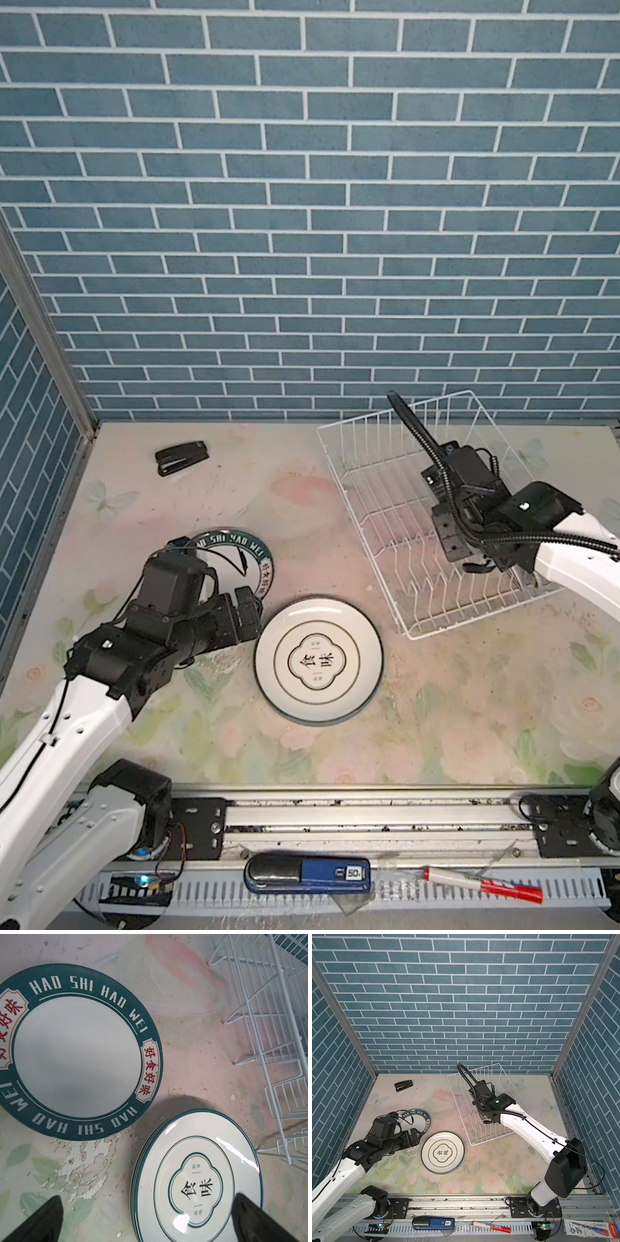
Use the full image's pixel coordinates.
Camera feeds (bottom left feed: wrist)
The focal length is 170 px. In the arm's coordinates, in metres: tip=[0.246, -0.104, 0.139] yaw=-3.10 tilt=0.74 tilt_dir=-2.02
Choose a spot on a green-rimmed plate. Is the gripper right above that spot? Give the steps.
Green-rimmed plate: pixel (69, 1051)
Going straight down, the gripper lands at: (102, 1165)
Gap right in the picture ≈ -0.045 m
Gap up in the picture ≈ 0.122 m
Picture right, in the arm's axes = (cos(yaw), sin(yaw)) = (cos(-3.10), sin(-3.10)) = (-0.999, -0.042)
Picture up, in the arm's axes = (-sin(yaw), cos(yaw)) = (0.042, -0.999)
Move = gap right * picture right + gap up * picture up = -0.045 * (-0.999, -0.042) + 0.122 * (0.042, -0.999) = (0.050, -0.120) m
Goal = tip + move = (0.246, -0.104) + (0.050, -0.120) = (0.296, -0.224) m
Length of the move = sqrt(0.050^2 + (-0.120)^2) = 0.130 m
Lined up (within 0.02 m)? 0.130 >= 0.02, so no
